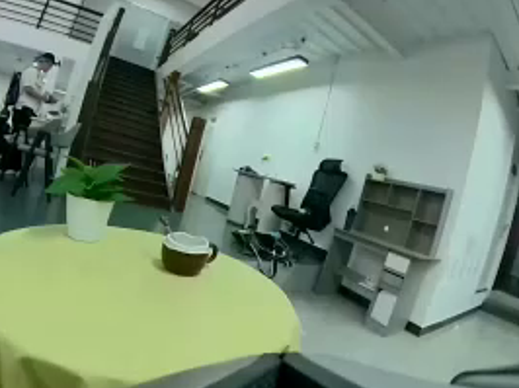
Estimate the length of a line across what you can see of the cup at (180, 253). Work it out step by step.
Real span ≈ 10.1 cm
Endpoints: (162, 253), (213, 253)
Span in pixels = 213 - 162 = 51 px
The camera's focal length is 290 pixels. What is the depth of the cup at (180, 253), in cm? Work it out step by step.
Distance = focal length × real span / span in pixels = 290 × 10.1 / 51 = 57.4 cm
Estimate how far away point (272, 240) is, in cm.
274.1
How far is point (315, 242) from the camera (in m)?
3.10
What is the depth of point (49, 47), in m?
4.28
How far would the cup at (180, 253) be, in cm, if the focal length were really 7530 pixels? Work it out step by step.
Distance = focal length × real span / span in pixels = 7530 × 10.1 / 51 = 1491.2 cm
